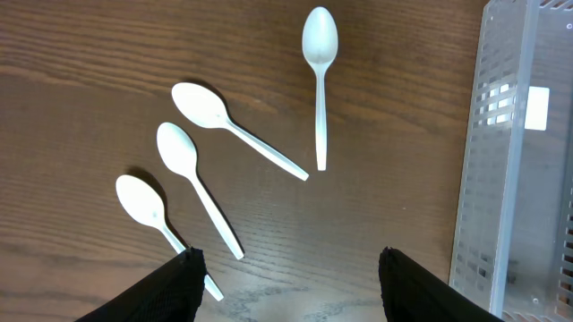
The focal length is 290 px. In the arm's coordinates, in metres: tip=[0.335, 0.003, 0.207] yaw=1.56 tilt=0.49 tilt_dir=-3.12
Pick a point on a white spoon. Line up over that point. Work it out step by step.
White spoon: pixel (319, 32)
Going straight down, the gripper lands at: (291, 199)
Error right in the image: about 0.028 m
Error up in the image: about 0.174 m
Image right, in the arm's axes = (cos(yaw), sin(yaw)) = (cos(1.56), sin(1.56)) = (0.011, 1.000)
Image up, in the arm's axes = (-sin(yaw), cos(yaw)) = (-1.000, 0.011)
Move = error right * image right + error up * image up = 0.028 * (0.011, 1.000) + 0.174 * (-1.000, 0.011) = (-0.174, 0.030) m
New position = tip + move = (0.335, 0.003) + (-0.174, 0.030) = (0.161, 0.033) m
Distance to move = sqrt((-0.174)^2 + 0.030^2) = 0.177 m
Lined up before moving (within 0.02 m)? 0.177 >= 0.02, so no
